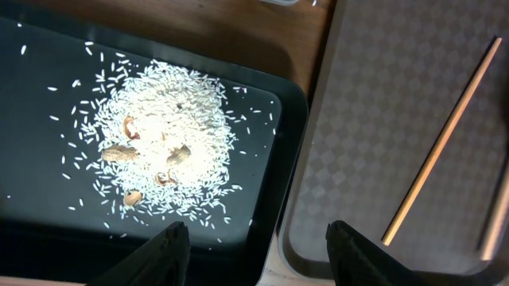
- In the gripper's camera frame: up or down to point at the shallow black rectangular tray at pixel column 59, row 247? Answer in a sentence.
- For the fingers to point right at the shallow black rectangular tray at pixel column 59, row 247, the wrist-cam view says move down.
- What lateral offset separates the shallow black rectangular tray at pixel column 59, row 247 from the gripper's fingertips? Round it. Answer in a sentence.
- Laterally, the shallow black rectangular tray at pixel column 59, row 247 lies away from the gripper tips by 6 inches left.
- L/R offset to the wooden chopstick at pixel column 460, row 107 from the tips? Round it. Answer in a sentence.
- Seen from the wrist camera, the wooden chopstick at pixel column 460, row 107 is offset from the fingertips by 8 inches right.
